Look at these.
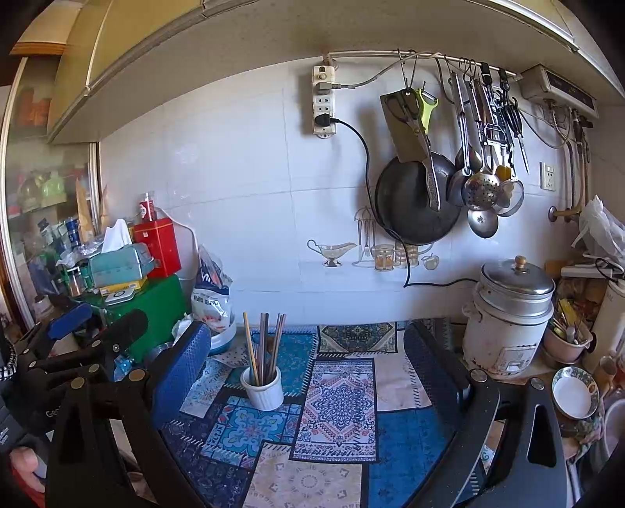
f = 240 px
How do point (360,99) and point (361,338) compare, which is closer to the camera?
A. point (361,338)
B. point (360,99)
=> B. point (360,99)
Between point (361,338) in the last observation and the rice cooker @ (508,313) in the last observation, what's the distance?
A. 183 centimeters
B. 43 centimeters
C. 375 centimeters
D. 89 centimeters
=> B. 43 centimeters
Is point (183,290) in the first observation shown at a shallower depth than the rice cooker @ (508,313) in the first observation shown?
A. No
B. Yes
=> A. No
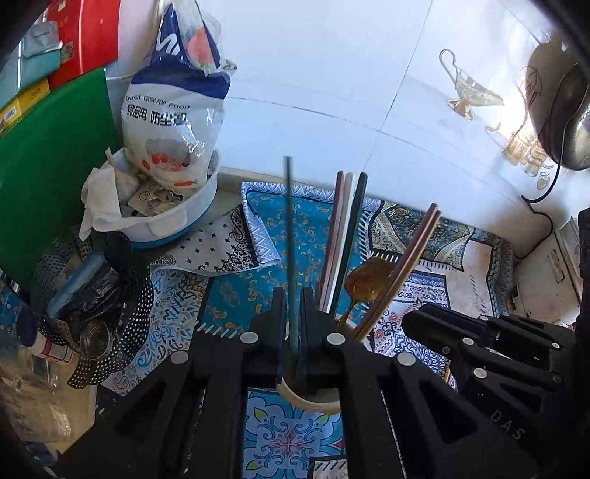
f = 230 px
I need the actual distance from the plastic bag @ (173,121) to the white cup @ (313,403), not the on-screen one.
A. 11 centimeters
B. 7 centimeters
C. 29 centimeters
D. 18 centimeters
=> C. 29 centimeters
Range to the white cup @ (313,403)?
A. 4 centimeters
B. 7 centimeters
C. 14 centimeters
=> C. 14 centimeters
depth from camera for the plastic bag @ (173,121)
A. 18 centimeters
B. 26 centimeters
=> A. 18 centimeters
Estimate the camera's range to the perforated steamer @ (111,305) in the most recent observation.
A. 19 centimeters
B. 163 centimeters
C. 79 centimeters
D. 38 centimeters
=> A. 19 centimeters
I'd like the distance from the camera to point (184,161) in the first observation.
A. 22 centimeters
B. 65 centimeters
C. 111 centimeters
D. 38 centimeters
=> B. 65 centimeters
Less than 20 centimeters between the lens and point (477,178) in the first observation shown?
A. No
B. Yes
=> A. No
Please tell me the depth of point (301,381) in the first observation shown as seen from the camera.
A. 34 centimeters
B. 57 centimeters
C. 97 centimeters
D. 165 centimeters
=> B. 57 centimeters
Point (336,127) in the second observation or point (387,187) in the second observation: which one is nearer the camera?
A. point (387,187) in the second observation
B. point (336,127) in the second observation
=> B. point (336,127) in the second observation
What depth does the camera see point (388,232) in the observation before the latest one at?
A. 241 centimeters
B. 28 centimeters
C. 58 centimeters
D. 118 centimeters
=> C. 58 centimeters
